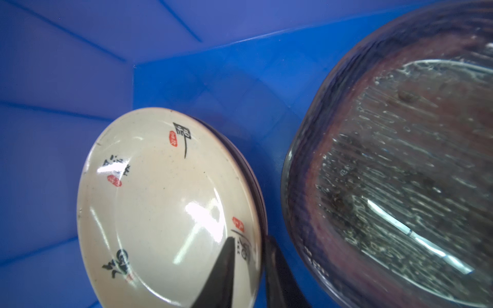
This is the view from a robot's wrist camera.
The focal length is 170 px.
In tool terms, how much left/right and up/down until the tool tip points at the blue bin seen at column 95, row 59? Measure in cm. Answer in a sentence.
Move the gripper 13.4 centimetres left and 8.4 centimetres up.
Please estimate how far the blue bin seen at column 95, row 59 lies ahead of the gripper tips along its pointing axis. Measure in cm. Tell me briefly.
Close to 10.9 centimetres.
